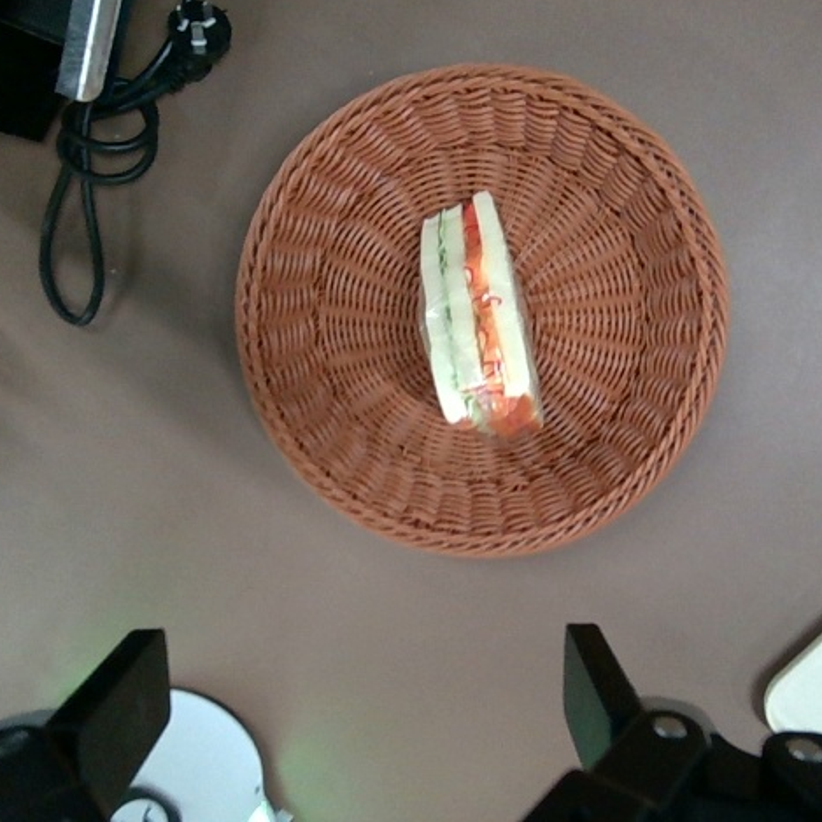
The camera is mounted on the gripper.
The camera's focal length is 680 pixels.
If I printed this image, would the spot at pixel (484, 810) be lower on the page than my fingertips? Yes.
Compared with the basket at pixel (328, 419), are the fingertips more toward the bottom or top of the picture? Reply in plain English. The fingertips are nearer the bottom of the picture than the basket at pixel (328, 419).
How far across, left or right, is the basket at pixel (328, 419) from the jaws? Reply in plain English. The left/right displacement of the basket at pixel (328, 419) relative to the tool tip is 71 mm left.
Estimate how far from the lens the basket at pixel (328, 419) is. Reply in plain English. As far as I can tell, the basket at pixel (328, 419) is 455 mm from the camera.
